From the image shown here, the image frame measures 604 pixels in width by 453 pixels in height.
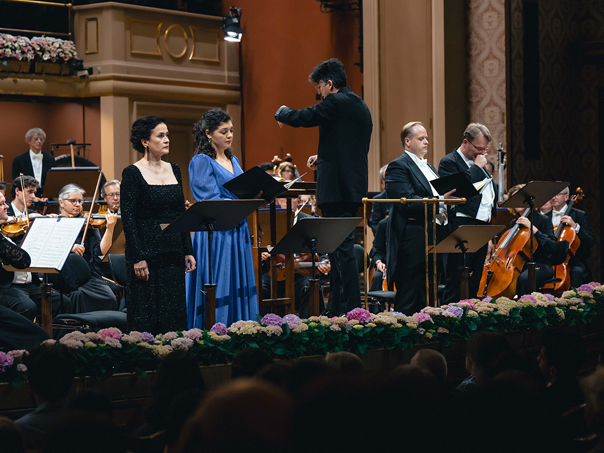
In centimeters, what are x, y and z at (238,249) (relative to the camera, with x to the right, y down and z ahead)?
(-35, 13, 843)

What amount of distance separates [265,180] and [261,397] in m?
5.29

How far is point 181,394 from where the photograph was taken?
432 centimetres

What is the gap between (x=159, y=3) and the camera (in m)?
23.7

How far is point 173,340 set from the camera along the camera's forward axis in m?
6.87

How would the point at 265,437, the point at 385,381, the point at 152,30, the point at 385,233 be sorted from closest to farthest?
the point at 265,437 < the point at 385,381 < the point at 385,233 < the point at 152,30

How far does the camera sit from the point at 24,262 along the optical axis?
7.56m

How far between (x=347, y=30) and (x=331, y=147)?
42.8 feet

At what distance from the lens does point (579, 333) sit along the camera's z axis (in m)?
9.83

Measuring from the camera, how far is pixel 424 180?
9568 mm

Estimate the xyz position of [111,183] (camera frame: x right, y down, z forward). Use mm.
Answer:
(-1630, -371, 13075)

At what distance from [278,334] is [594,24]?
10.9m

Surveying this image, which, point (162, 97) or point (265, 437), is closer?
point (265, 437)

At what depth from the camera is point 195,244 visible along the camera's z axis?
8455mm

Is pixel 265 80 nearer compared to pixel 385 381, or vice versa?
pixel 385 381

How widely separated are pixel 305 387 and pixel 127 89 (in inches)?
765

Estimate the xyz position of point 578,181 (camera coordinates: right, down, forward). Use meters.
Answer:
(3.14, -0.51, 17.27)

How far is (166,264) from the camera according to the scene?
307 inches

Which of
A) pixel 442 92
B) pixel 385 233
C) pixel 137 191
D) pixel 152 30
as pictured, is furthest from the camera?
pixel 152 30

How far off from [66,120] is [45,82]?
1441 millimetres

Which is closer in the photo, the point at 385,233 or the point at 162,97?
the point at 385,233

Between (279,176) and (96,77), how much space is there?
840 cm

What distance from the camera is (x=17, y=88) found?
21886 mm
